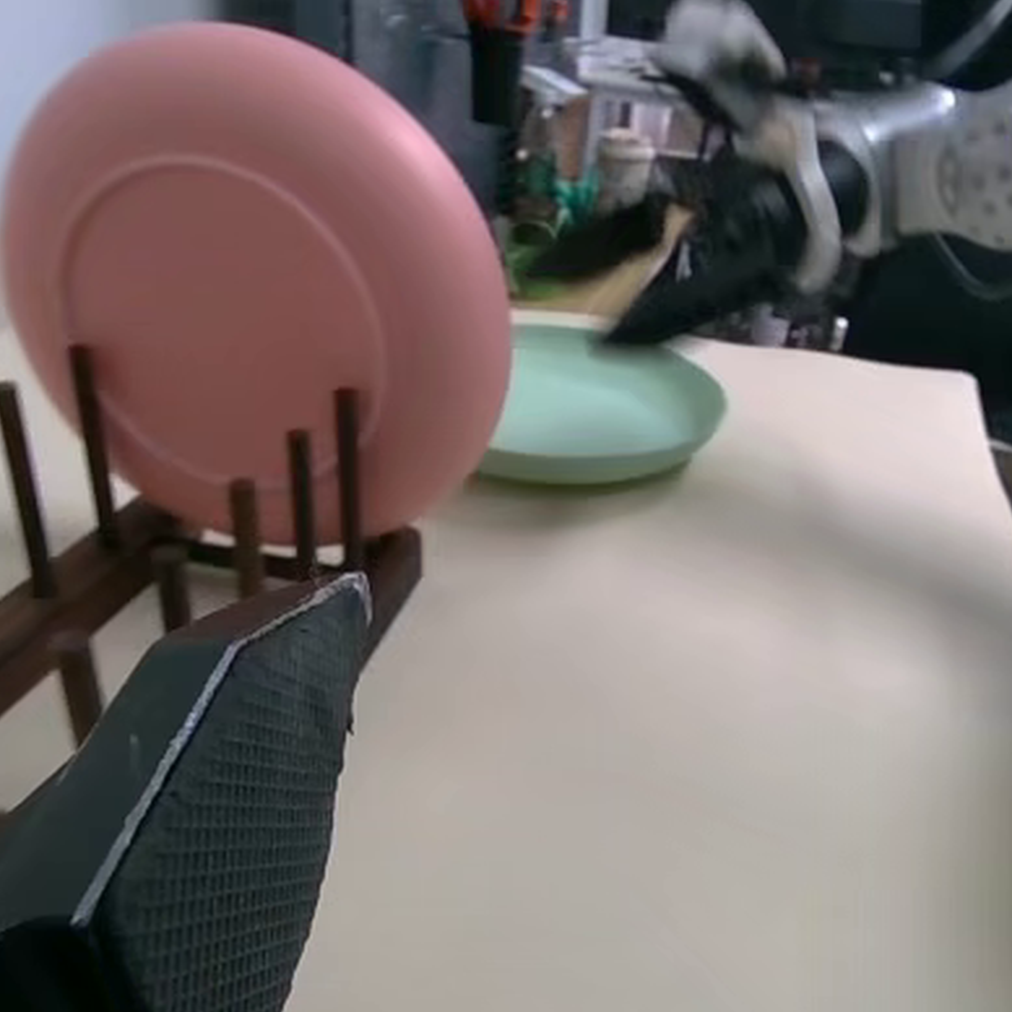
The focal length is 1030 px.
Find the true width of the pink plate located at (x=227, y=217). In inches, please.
Around 6.8 inches.
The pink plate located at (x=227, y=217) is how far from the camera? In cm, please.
Around 31.5 centimeters.
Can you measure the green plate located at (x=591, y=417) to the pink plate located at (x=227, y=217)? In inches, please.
Around 11.0 inches.
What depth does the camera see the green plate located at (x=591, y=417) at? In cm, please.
Around 57.2 centimeters.
